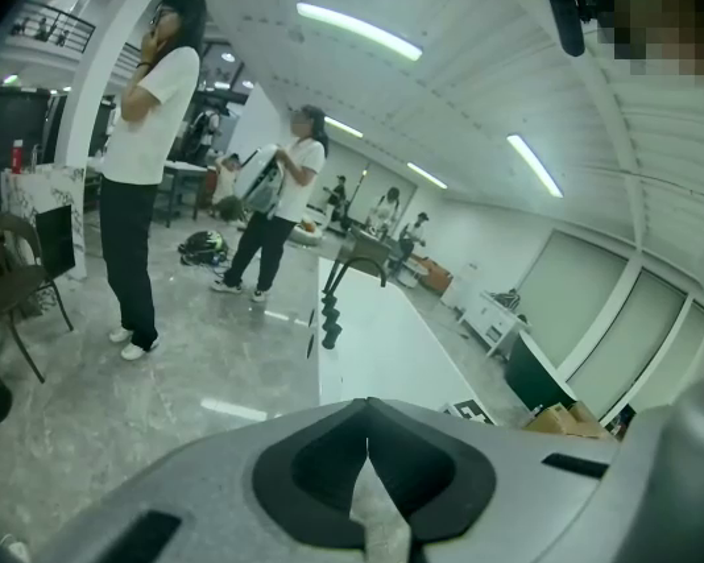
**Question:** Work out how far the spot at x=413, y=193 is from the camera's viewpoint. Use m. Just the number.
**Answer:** 5.80

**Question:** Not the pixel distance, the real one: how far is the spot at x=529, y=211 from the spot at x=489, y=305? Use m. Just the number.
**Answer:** 2.30

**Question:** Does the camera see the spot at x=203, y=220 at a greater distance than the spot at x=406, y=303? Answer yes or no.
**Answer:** yes

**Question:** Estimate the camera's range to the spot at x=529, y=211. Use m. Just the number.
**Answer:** 3.25

